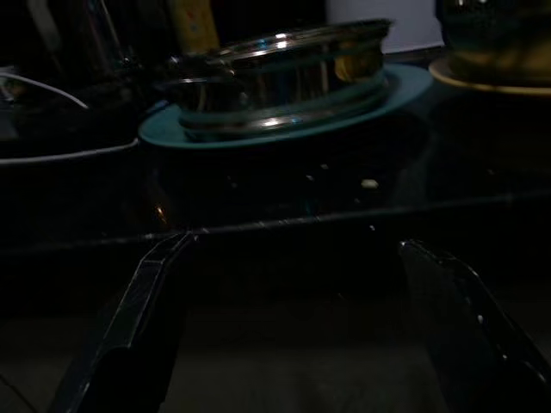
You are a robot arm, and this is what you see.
the spot at 355,212 camera depth (centimeters):
15.3
the spot at 157,116 vs the spot at 272,207 nearer camera:
spot at 272,207
the spot at 40,223 z distance from camera (centimeters):
21.0
the spot at 457,50 depth value (centimeters):
22.8
the spot at 44,226 distance from lens (centimeters):
20.3
straight-line distance the spot at 355,212 to the spot at 40,223 (centimeters):
18.8
